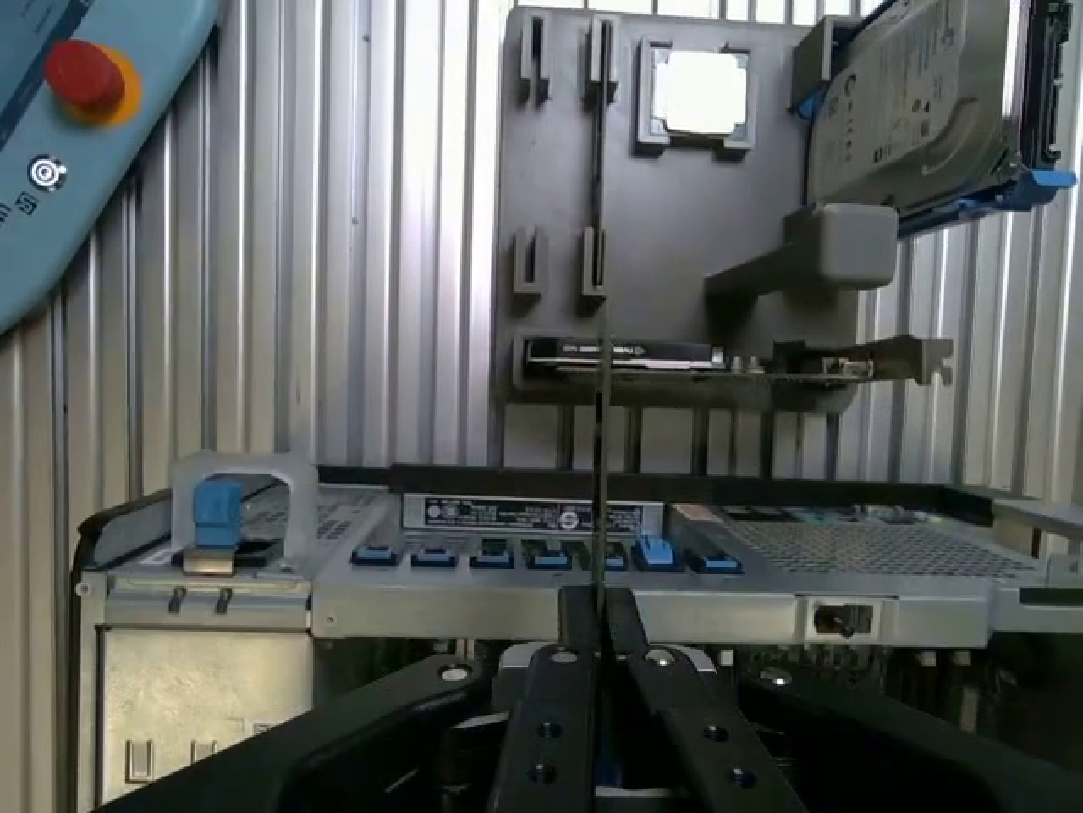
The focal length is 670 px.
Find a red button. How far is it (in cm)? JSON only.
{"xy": [85, 77], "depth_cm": 30.1}
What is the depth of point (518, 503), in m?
0.366
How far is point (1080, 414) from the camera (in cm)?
40.2
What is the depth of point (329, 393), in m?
0.369
